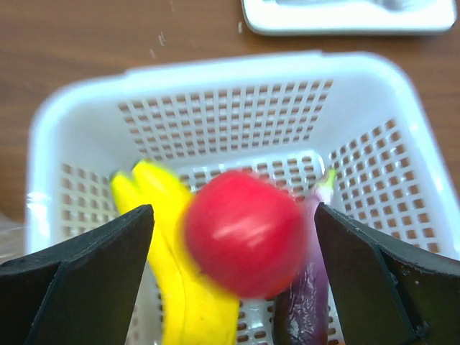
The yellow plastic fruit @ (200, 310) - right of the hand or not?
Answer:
no
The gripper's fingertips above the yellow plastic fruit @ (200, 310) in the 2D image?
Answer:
yes
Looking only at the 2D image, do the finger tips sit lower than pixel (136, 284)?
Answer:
no
